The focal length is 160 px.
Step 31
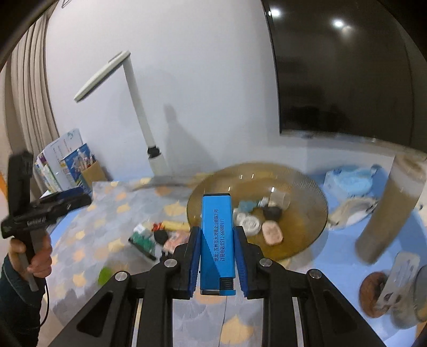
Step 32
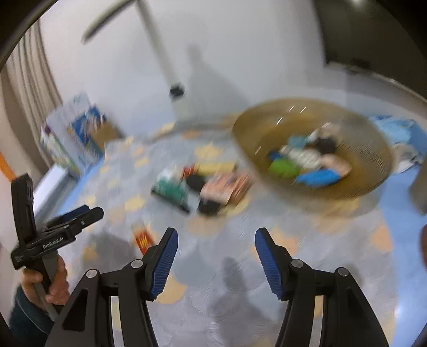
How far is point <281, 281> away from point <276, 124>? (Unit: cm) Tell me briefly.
Somewhere around 30.5 centimeters.
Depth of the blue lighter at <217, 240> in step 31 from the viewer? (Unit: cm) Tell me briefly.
10.6 centimeters.
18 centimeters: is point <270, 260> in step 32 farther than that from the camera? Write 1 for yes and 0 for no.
0
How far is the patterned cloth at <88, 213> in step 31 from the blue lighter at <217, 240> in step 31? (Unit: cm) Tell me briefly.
roughly 59.0 centimeters
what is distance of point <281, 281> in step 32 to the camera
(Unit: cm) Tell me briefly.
About 6.3 centimeters from the camera.
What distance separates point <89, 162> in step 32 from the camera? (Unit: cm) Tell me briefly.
Somewhere near 52.9 centimeters.
